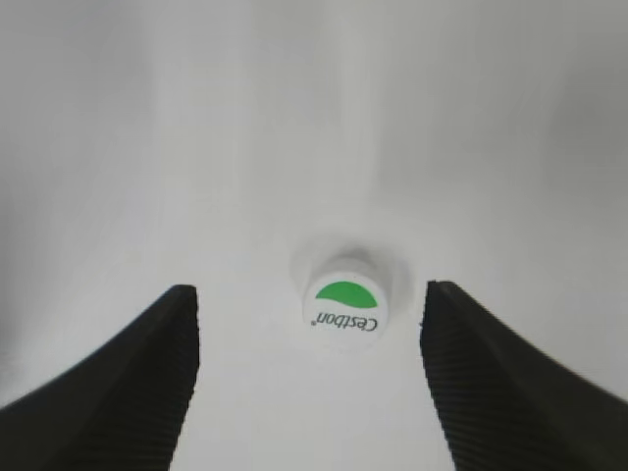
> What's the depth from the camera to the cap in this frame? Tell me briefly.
The depth is 16.4 cm.
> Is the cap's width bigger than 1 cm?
Yes
